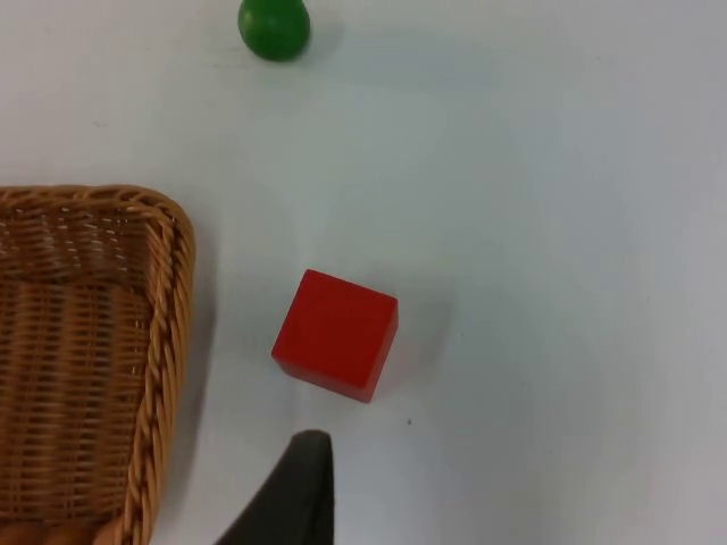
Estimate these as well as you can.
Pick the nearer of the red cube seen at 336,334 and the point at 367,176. The red cube seen at 336,334.
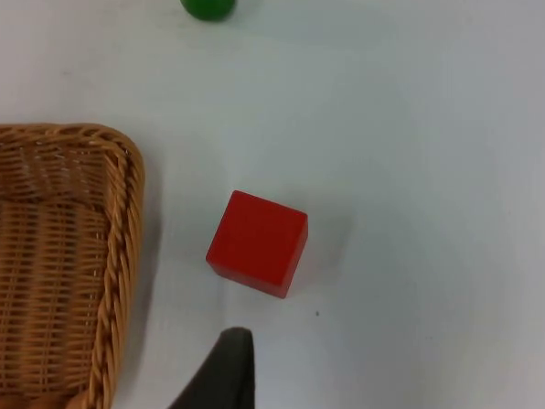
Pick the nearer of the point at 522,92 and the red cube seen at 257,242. The red cube seen at 257,242.
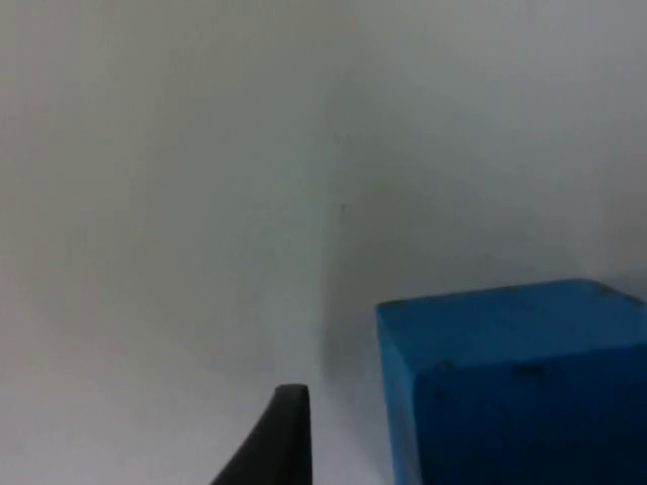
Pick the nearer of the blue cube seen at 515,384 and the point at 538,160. The blue cube seen at 515,384.
